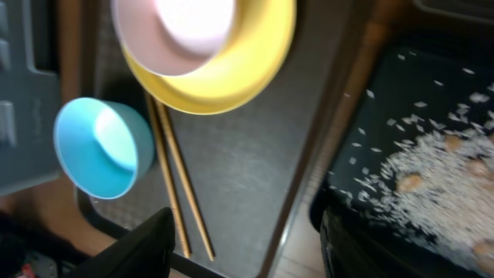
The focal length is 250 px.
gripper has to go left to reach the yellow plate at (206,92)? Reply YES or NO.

YES

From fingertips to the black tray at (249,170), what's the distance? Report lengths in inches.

7.3 in

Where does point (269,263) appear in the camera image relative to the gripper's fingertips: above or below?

below

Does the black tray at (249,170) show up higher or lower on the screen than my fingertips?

higher

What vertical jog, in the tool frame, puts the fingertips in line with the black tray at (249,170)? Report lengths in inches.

3.1 in down

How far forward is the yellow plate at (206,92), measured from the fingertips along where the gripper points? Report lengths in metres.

0.193 m

